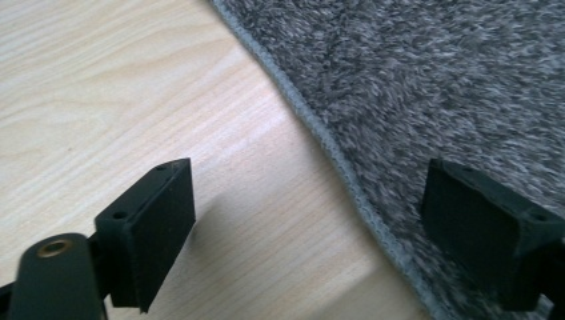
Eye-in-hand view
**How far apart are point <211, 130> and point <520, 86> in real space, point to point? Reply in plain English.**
Close to 0.130 m.

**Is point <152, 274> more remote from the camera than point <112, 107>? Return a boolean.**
false

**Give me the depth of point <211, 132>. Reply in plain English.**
It's roughly 0.121 m from the lens.

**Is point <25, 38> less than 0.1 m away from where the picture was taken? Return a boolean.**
false

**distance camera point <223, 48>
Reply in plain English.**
0.138 m, roughly.

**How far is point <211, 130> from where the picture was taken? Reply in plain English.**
I'd say 0.121 m.

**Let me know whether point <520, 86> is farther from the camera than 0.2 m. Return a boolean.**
false

